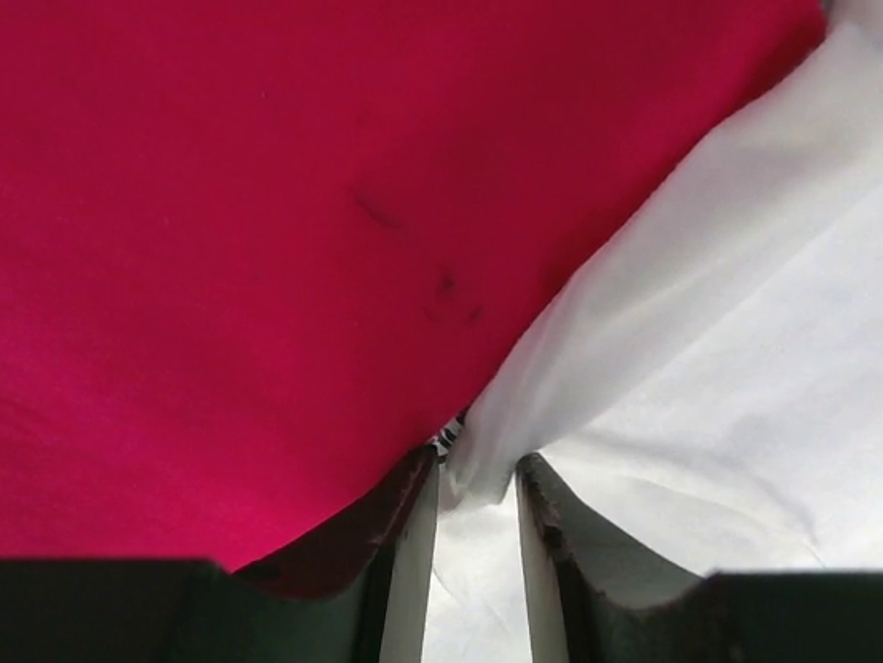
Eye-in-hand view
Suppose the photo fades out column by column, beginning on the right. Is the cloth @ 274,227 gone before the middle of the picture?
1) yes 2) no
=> 2)
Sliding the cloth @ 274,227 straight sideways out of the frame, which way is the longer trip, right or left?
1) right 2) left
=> 1)
